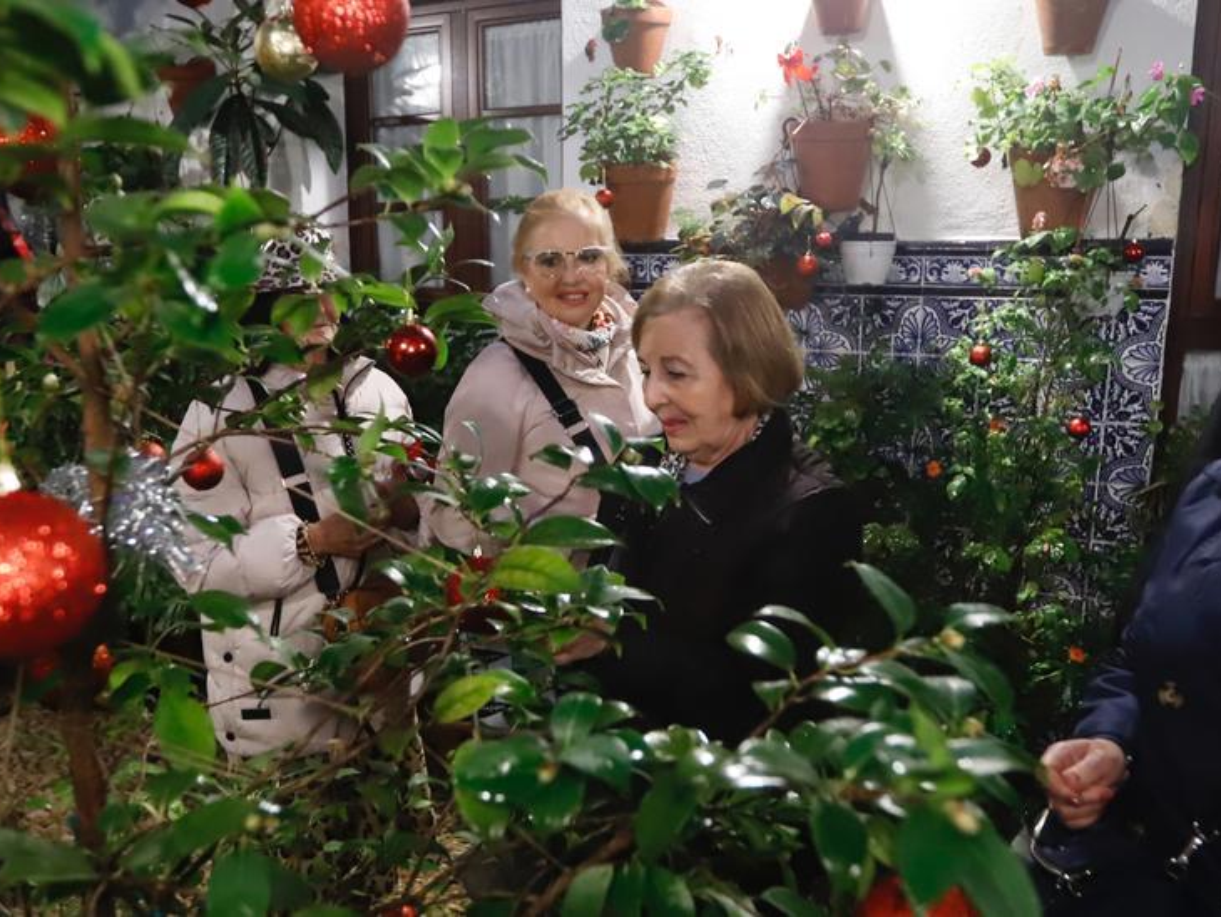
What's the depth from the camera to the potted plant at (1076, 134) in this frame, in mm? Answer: around 2546mm
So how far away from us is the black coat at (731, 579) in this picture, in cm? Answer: around 145.5cm
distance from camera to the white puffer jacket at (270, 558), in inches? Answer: around 69.8in
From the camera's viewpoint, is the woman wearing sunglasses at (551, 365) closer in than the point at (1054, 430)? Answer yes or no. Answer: yes
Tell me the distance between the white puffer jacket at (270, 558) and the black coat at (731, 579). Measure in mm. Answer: around 686mm
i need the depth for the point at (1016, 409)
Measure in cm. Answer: around 270.4cm
